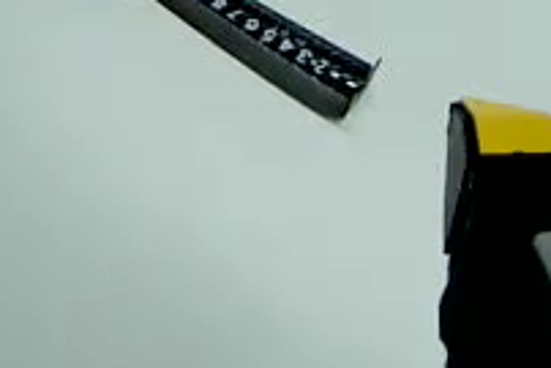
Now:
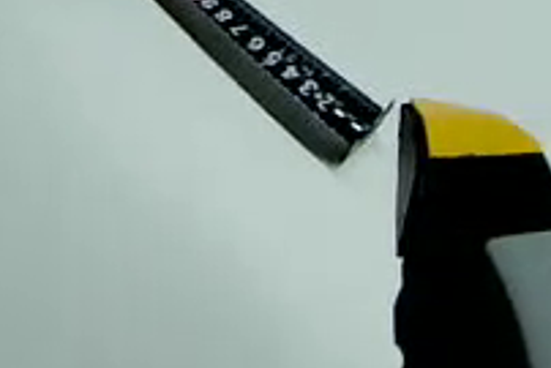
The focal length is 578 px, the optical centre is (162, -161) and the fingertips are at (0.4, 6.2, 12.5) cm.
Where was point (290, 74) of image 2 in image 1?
[286, 47]
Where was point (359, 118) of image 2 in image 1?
[353, 76]
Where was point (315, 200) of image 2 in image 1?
[324, 153]
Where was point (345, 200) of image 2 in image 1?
[350, 150]
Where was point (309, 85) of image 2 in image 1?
[304, 54]
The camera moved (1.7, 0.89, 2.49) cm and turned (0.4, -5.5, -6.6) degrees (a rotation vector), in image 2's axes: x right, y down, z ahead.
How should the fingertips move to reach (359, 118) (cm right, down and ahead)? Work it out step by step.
Same point in image 1: (353, 76)
Lens distortion: too large to triangulate
Depth by eye ≈ 19.3 cm
Right of the camera ≈ 7.5 cm
Down from the camera ≈ 10.6 cm
Offset = (right, down, depth) - fingertips = (7.5, 10.6, 19.3) - (0.4, 6.2, 12.5) = (7.1, 4.4, 6.8) cm
Between the fingers? no
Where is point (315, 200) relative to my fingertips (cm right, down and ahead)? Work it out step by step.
Same point in image 1: (324, 153)
Lens distortion: too large to triangulate
Depth by eye ≈ 18.0 cm
Right of the camera ≈ 5.7 cm
Down from the camera ≈ 13.5 cm
Offset = (right, down, depth) - fingertips = (5.7, 13.5, 18.0) - (0.4, 6.2, 12.5) = (5.3, 7.3, 5.5) cm
Between the fingers? no
